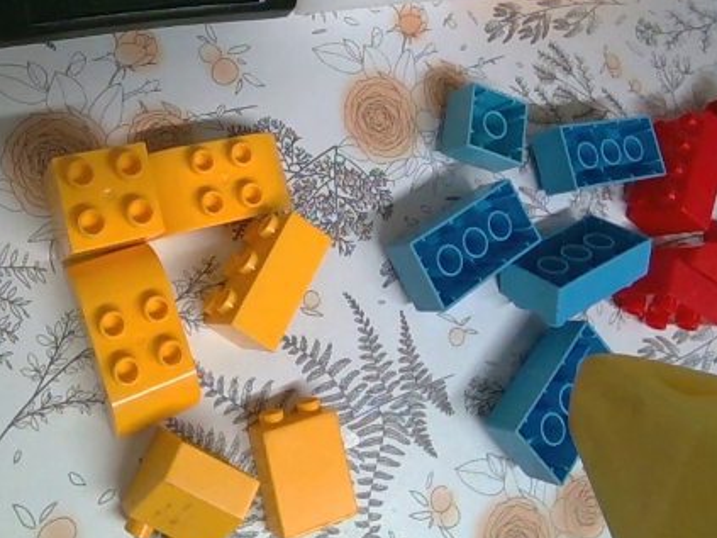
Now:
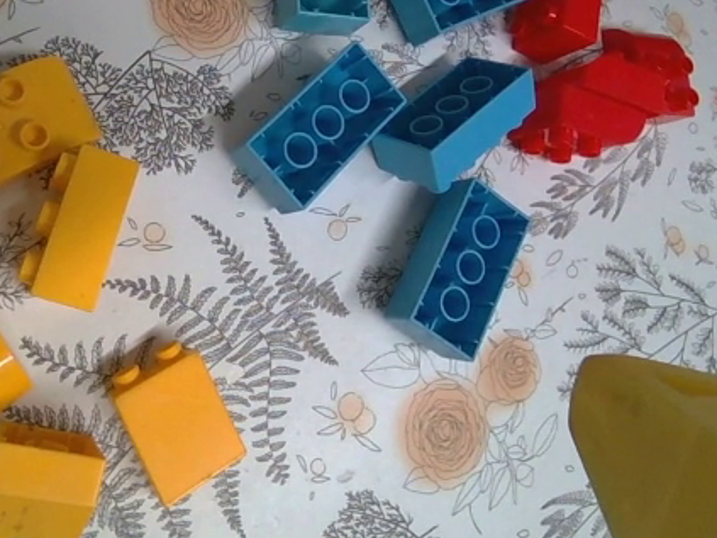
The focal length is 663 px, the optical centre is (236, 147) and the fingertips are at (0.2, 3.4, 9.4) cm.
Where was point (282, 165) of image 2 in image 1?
[431, 268]
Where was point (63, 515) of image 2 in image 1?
[215, 520]
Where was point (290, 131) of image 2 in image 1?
[444, 242]
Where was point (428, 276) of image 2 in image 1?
[534, 398]
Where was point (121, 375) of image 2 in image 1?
[266, 415]
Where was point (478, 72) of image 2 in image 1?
[601, 230]
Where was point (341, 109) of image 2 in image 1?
[487, 233]
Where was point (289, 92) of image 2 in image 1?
[438, 208]
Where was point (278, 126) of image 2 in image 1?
[434, 235]
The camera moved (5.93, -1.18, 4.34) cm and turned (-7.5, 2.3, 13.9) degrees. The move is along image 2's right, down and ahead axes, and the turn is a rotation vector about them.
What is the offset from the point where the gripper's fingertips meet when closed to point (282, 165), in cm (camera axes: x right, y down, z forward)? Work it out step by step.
Match in image 1: (431, 268)
Lens distortion: small
Corrected for the turn = (431, 268) rotated by (7.5, -2.3, -13.9) degrees = (413, 134)
Parallax in x = 413 - 282 = 131 px
Pixels from centre = 413 - 236 = 177 px
Depth = (focal length * move right - pixels from centre * move ahead) / parallax = (663 * 5.93 - 177 * 4.34) / 131 = (3931.59 - 768.18) / 131 = 3163.41 / 131 = 24.1 cm
Right of the camera = (x - centre x) * depth / focal length = (282 - 236) * 24.1 / 663 = 1.7 cm
Down from the camera = (y - centre y) * depth / focal length = (165 - 147) * 24.1 / 663 = 0.7 cm
From the fingertips = (right, down, depth) - fingertips = (1.7, 0.7, 24.1) - (0.2, 3.4, 9.4) = (1.5, -2.7, 14.7) cm
Between the fingers? no
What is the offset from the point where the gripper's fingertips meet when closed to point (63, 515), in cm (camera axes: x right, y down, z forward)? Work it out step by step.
Match in image 1: (215, 520)
Lens distortion: small
Corrected for the turn = (215, 520) rotated by (7.5, -2.3, -13.9) degrees = (265, 411)
Parallax in x = 265 - 63 = 202 px
Pixels from centre = 265 - 236 = 29 px
Depth = (focal length * move right - pixels from centre * move ahead) / parallax = (663 * 5.93 - 29 * 4.34) / 202 = (3931.59 - 125.86) / 202 = 3805.73 / 202 = 18.8 cm
Right of the camera ~ -5.0 cm
Down from the camera ~ 10.6 cm
From the fingertips = (right, down, depth) - fingertips = (-5.0, 10.6, 18.8) - (0.2, 3.4, 9.4) = (-5.2, 7.2, 9.4) cm
Between the fingers? no
